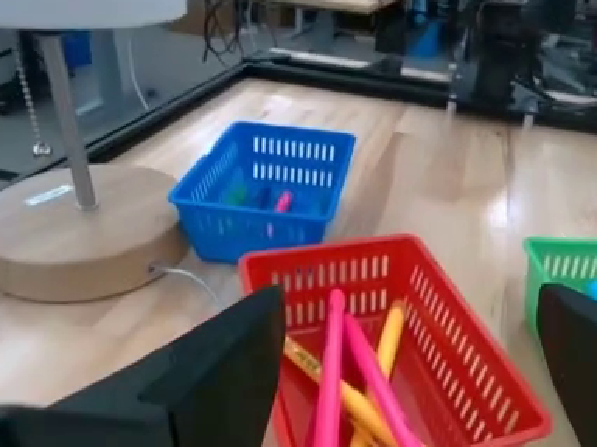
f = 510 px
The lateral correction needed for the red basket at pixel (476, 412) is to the right.
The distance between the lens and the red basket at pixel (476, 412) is 0.258 m.
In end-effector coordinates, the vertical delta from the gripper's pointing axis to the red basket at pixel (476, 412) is 0.124 m down.
